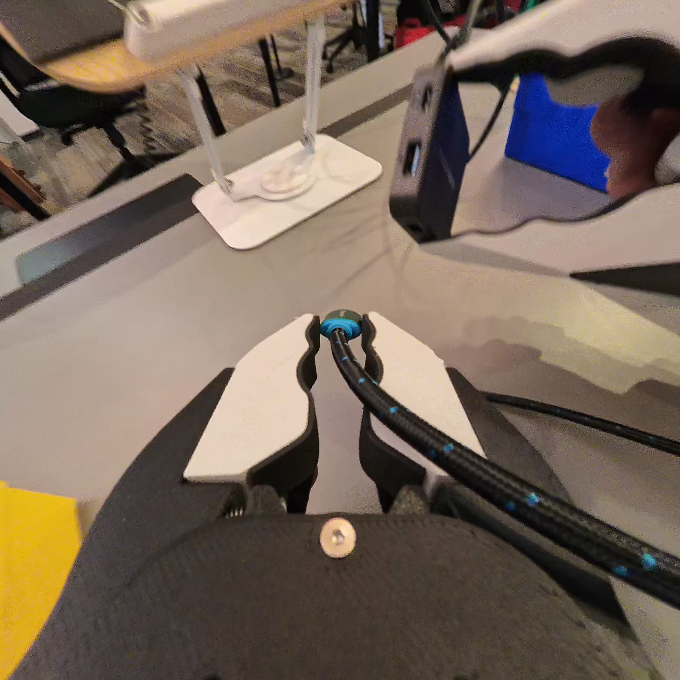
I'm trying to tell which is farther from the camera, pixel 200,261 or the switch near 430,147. pixel 200,261
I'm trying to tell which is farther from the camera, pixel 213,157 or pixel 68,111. pixel 68,111
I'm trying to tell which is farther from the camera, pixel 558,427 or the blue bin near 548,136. blue bin near 548,136
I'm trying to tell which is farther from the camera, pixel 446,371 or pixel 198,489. pixel 446,371
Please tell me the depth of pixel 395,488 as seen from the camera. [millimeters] 71
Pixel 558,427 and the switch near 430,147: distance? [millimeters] 189
